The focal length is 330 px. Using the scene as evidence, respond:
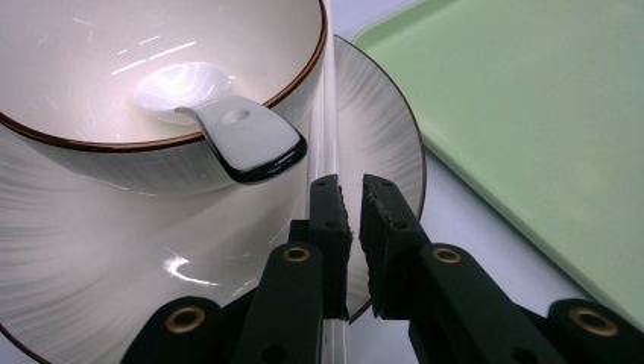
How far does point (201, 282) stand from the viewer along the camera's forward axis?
133 mm

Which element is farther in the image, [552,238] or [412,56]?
[412,56]

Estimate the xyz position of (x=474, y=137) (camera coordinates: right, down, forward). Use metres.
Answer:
(0.087, -0.025, 0.184)

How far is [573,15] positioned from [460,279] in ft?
0.940

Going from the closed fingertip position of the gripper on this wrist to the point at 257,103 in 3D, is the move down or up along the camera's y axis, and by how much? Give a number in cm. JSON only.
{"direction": "up", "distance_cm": 2.6}

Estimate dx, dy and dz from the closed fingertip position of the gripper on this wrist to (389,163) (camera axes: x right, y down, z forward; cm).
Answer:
(2.1, -1.5, 4.0)

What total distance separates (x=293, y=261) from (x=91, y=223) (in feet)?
0.387

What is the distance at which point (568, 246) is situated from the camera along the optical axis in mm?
155

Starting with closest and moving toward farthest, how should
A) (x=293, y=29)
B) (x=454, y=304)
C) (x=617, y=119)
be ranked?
(x=454, y=304)
(x=293, y=29)
(x=617, y=119)

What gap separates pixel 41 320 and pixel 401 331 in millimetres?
129

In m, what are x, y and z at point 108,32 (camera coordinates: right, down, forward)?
(-0.092, -0.065, 0.142)

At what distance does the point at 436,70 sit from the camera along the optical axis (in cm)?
20.8

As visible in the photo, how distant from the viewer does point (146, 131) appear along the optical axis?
0.516ft

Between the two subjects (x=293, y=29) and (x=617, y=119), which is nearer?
(x=293, y=29)

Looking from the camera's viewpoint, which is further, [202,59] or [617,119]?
[617,119]

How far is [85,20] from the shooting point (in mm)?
135

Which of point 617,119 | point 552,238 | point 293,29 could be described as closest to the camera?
point 293,29

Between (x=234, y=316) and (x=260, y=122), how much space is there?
0.132 ft

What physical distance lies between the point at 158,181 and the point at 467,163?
0.148 metres

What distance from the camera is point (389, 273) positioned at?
2.95 inches

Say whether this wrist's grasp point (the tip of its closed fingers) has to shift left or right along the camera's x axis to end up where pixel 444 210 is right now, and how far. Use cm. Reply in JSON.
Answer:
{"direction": "right", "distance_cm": 5.1}

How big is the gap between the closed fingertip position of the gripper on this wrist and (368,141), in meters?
0.060

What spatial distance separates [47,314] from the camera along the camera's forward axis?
111 millimetres

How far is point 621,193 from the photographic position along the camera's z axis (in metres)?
0.172

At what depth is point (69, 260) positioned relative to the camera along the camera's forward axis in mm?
129

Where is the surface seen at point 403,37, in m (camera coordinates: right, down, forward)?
(0.056, -0.098, 0.222)

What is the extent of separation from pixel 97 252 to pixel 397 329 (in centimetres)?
12.7
